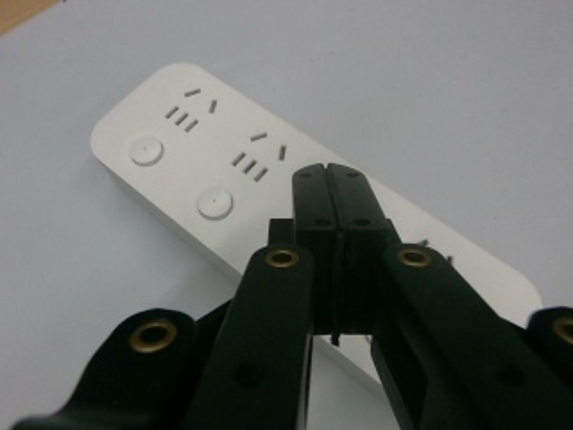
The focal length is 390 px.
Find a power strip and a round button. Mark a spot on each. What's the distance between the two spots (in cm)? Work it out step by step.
Power strip: at (206, 154), depth ≈ 17.2 cm
Round button: at (217, 201), depth ≈ 16.1 cm
Gap in the image plane ≈ 2.2 cm
Depth gap = 17.2 − 16.1 = 1.1 cm
Straight-line distance = √(gap in the image plane² + depth gap²) = √(2.2² + 1.1²) = 2.5 cm
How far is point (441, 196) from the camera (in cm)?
19.6
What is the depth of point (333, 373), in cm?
16.4
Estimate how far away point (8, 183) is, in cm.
20.4
